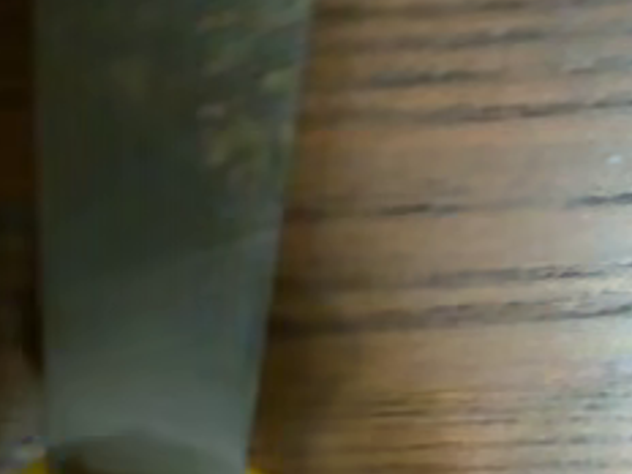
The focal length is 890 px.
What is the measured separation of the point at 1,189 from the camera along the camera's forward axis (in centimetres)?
6.6

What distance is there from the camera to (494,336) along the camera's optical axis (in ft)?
0.259

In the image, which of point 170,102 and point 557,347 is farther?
point 557,347

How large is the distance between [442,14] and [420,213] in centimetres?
1.6

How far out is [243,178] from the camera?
56mm

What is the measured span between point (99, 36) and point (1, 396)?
0.040m

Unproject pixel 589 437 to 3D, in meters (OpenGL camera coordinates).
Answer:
(0.025, -0.019, -0.087)

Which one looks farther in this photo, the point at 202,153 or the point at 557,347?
the point at 557,347

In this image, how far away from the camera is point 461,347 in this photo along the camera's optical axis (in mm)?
79

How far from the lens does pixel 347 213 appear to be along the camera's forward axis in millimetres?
71

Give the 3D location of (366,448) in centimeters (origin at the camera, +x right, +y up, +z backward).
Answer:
(0.5, -2.0, -8.5)

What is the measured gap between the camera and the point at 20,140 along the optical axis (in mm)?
64

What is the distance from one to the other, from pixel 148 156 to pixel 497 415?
4.5 cm

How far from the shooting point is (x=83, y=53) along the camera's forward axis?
51 mm

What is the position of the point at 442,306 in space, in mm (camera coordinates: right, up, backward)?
(10, -6, -77)

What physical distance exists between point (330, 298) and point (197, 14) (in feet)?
0.102

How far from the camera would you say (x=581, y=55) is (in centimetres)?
6.6

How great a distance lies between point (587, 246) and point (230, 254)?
0.105 feet

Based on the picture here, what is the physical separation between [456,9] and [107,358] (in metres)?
0.034

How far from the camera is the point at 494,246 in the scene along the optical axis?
7.4 centimetres
